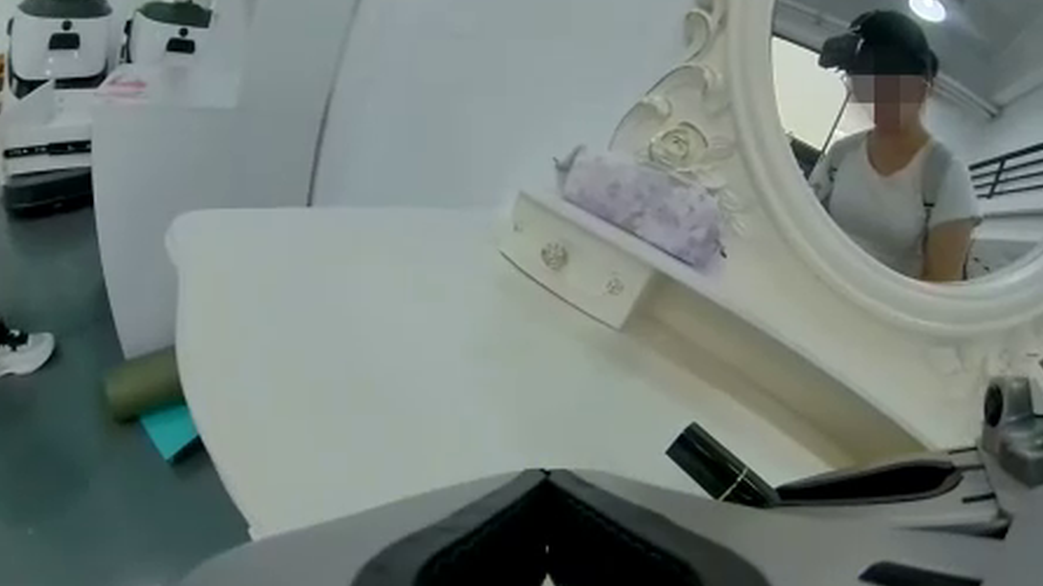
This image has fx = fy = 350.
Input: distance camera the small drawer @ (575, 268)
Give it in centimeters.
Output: 34.2
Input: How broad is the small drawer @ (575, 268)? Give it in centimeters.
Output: 6.5
